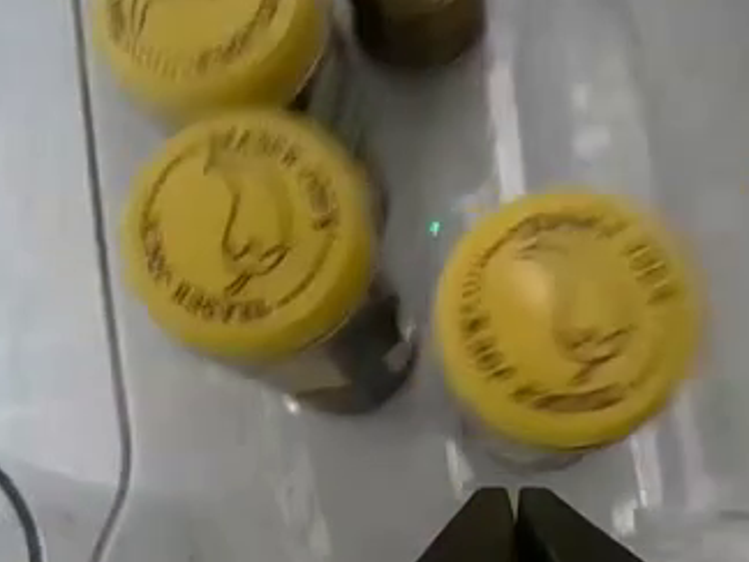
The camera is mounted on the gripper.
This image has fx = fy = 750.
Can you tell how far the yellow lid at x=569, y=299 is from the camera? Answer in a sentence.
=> Measured from the camera, the yellow lid at x=569, y=299 is 5.2in away.
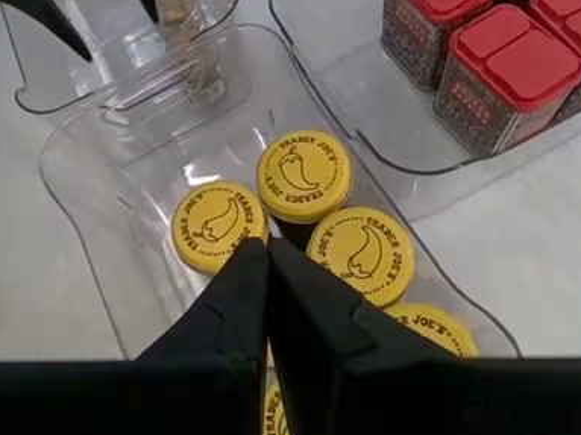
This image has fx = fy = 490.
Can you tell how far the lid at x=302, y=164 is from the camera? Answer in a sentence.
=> Measured from the camera, the lid at x=302, y=164 is 10.2in away.
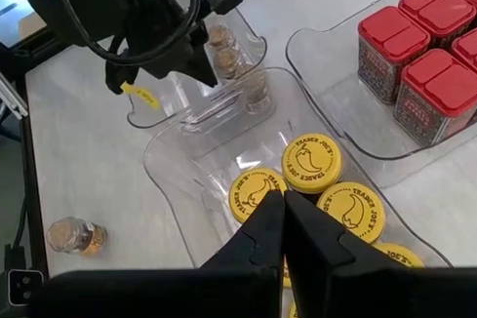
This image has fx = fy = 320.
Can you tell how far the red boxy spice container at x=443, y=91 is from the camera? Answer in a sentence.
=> Measured from the camera, the red boxy spice container at x=443, y=91 is 11.0in away.
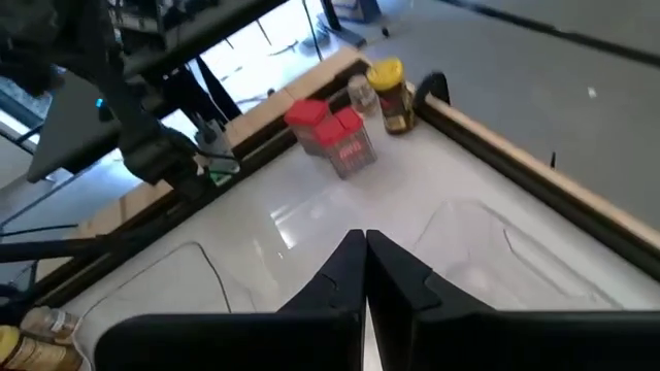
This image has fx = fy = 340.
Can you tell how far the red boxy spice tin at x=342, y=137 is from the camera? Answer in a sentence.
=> Measured from the camera, the red boxy spice tin at x=342, y=137 is 17.9in away.
